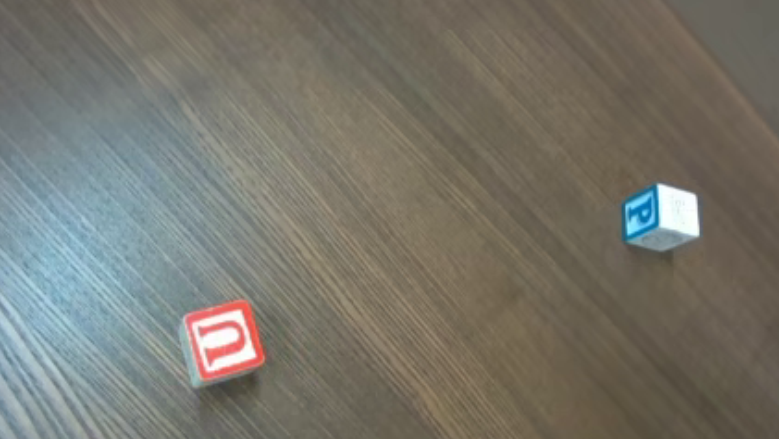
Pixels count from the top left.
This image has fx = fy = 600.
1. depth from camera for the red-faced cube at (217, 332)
The depth is 262 millimetres.
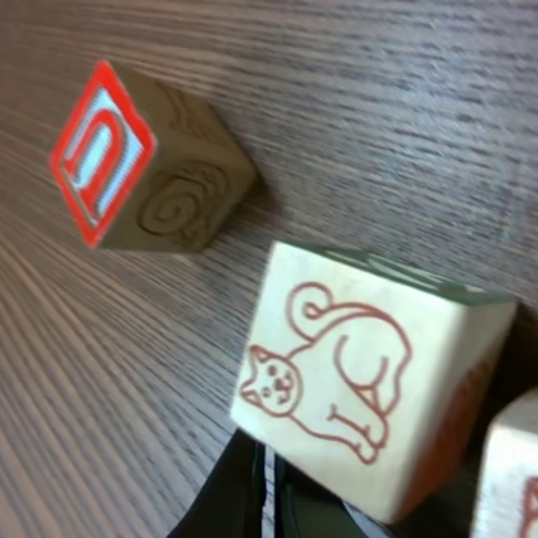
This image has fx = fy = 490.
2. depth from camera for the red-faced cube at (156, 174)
The depth is 95 millimetres.
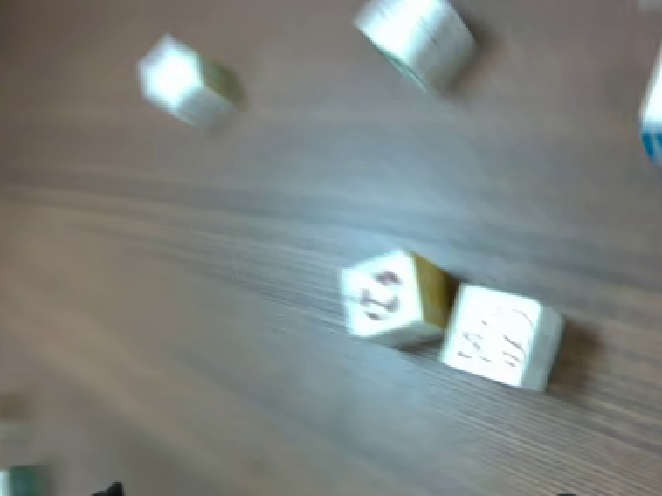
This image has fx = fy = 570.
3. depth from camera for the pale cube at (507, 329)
The depth is 199 millimetres.
